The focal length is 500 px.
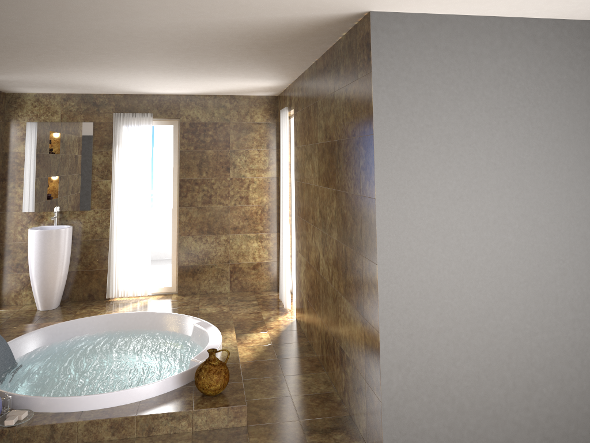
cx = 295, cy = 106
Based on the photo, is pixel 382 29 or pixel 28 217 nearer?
pixel 382 29

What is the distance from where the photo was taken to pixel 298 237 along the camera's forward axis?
16.7ft

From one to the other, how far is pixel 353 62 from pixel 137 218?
13.3 ft

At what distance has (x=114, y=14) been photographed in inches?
114

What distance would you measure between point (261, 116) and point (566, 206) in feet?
13.7

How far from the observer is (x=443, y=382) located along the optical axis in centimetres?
273

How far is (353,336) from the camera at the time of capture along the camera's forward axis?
10.4 feet

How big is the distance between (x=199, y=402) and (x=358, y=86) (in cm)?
224

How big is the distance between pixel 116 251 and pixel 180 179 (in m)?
1.13

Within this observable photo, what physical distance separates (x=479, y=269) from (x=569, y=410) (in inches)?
37.7

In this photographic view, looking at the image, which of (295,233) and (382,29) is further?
(295,233)

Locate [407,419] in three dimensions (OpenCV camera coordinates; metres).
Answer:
(0.60, 1.68, 2.67)

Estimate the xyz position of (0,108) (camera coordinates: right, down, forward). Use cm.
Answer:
(-349, 2, 591)

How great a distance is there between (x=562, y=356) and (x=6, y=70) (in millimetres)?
4865

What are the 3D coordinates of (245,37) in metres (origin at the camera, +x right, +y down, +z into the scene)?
(-0.35, -0.48, 3.48)

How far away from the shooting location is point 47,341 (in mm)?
4320

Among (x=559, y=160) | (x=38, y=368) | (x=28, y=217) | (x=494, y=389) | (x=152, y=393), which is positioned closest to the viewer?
(x=494, y=389)

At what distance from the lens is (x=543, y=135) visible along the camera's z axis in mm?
2992

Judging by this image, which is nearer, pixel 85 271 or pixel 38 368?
pixel 38 368

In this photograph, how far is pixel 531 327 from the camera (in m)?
2.85

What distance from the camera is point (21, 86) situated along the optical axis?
5.59 metres

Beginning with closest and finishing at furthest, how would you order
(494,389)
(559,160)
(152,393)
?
(494,389), (559,160), (152,393)

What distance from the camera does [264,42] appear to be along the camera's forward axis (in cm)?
362
